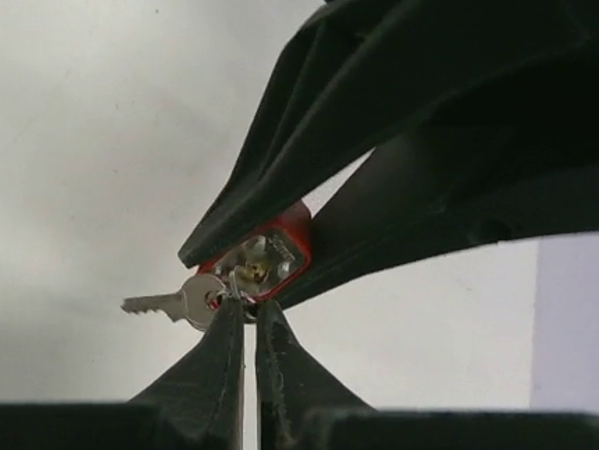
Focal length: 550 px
further back: the surface at (229, 69) or the small silver key located at (168, 305): the surface at (229, 69)
further back: the surface at (10, 326) or the surface at (131, 274): the surface at (131, 274)
further back: the surface at (158, 343) or the surface at (317, 350): the surface at (317, 350)
the small silver key located at (168, 305) distance from the surface at (131, 17): 17 cm
viewer distance to the surface at (131, 17): 26 cm
the surface at (131, 274) / the surface at (317, 350) distance: 15 cm
range to the surface at (189, 341): 27 cm
Euclidean distance the surface at (229, 69) to the surface at (10, 326): 18 cm
